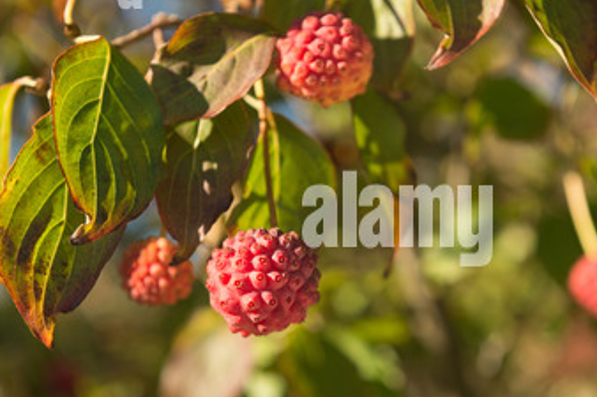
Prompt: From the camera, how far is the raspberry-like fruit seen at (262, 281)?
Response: around 0.245 meters

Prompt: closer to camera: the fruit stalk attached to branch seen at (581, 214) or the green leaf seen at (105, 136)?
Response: the green leaf

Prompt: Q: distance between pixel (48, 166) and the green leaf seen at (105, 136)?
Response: around 0.013 meters

